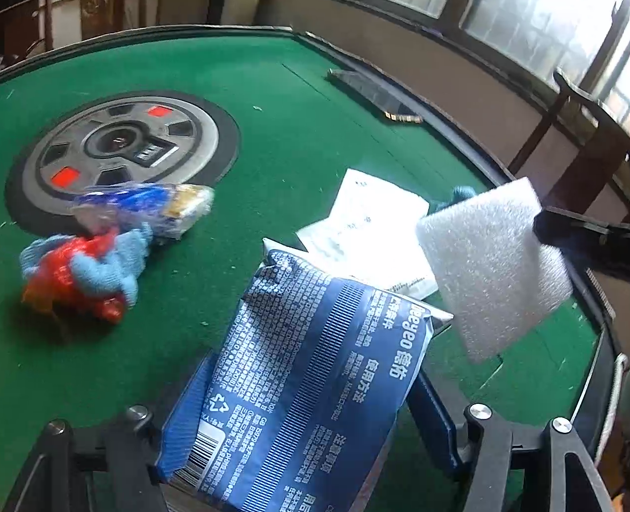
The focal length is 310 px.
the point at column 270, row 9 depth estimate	1.517 meters.
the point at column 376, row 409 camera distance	0.090 meters.
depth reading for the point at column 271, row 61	0.430 meters.
